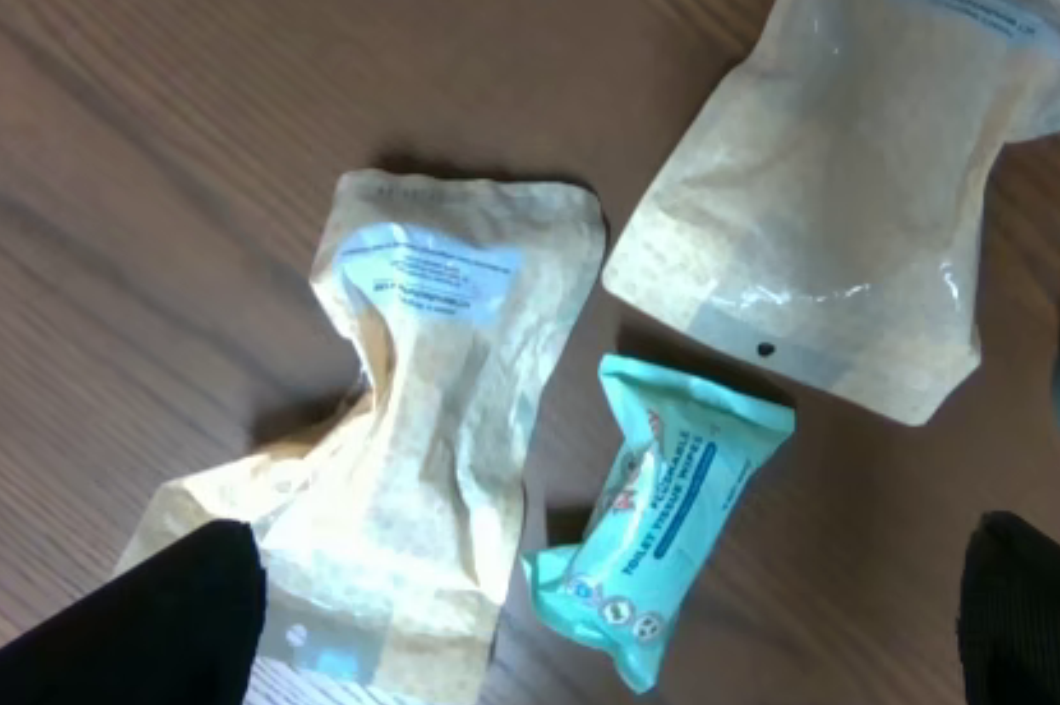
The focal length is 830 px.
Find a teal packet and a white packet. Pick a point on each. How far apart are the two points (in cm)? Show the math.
Teal packet: at (611, 583), depth ≈ 32.4 cm
White packet: at (933, 57), depth ≈ 32.3 cm
Offset across the image ≈ 24.1 cm
Depth offset = 32.4 - 32.3 = 0.1 cm
Total distance = sqrt(offset across the image^2 + depth offset^2) = sqrt(24.1^2 + 0.1^2) = 24.1 cm
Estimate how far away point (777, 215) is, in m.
0.339
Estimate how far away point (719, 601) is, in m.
0.365
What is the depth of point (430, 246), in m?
0.313
